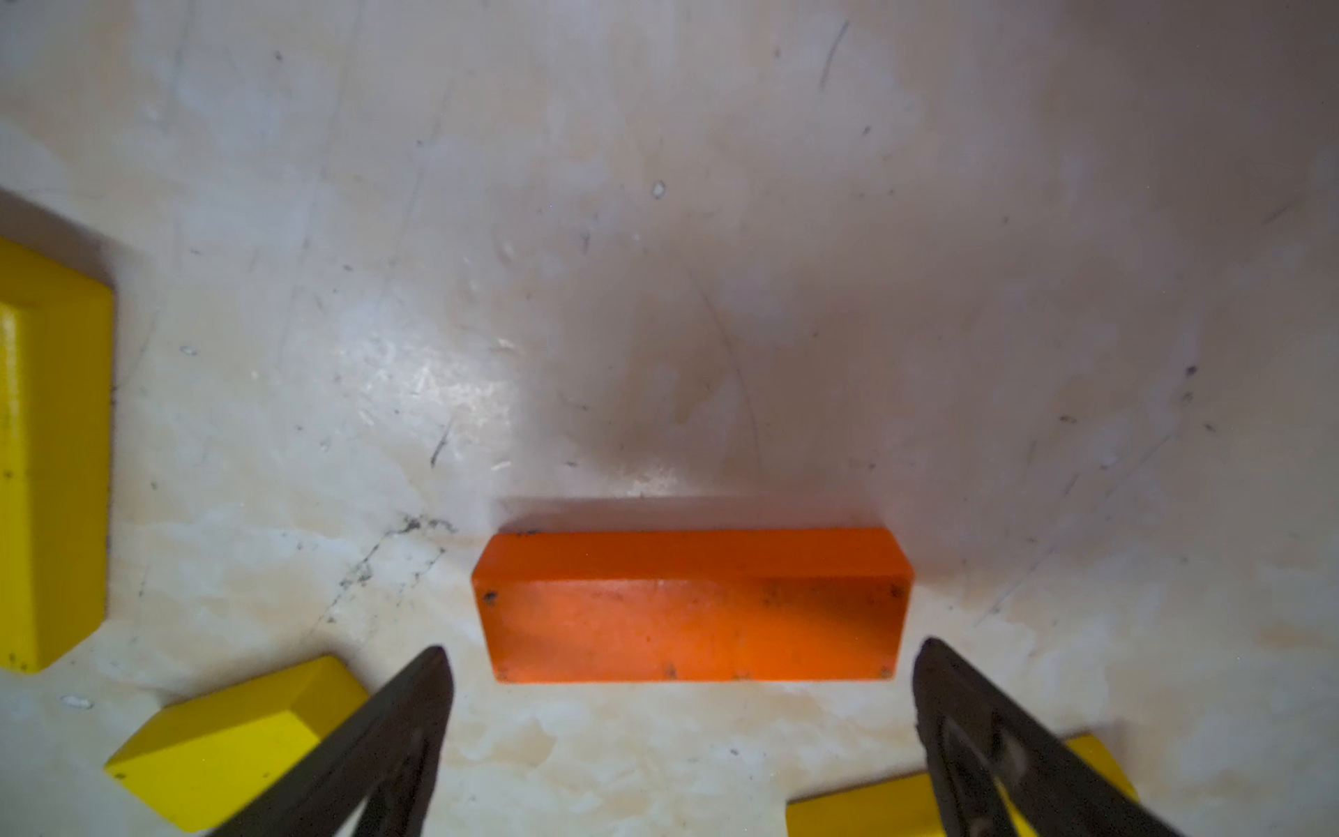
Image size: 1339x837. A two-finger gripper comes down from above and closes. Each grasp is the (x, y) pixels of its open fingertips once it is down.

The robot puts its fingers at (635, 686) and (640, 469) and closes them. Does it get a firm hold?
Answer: Yes

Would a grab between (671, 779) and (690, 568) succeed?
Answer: No

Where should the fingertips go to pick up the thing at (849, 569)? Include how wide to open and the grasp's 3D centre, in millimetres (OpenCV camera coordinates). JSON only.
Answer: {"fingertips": [[607, 446], [695, 701]], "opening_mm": 72, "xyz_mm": [-3, 38, 109]}

